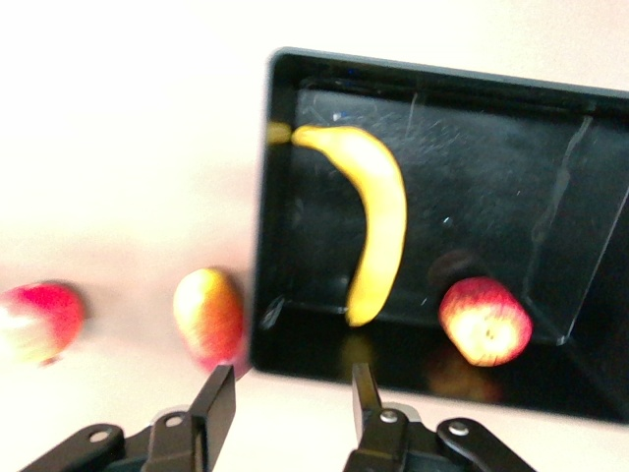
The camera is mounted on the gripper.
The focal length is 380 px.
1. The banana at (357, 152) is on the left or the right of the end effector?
The answer is right.
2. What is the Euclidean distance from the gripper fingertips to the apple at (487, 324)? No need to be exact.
221 millimetres away.
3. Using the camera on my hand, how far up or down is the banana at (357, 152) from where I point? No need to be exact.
Looks like 120 millimetres up.
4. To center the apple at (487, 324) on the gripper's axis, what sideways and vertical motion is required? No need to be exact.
The gripper should go 155 millimetres right and 23 millimetres down.
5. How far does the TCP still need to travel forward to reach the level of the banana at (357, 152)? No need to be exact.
Looks like 160 millimetres.
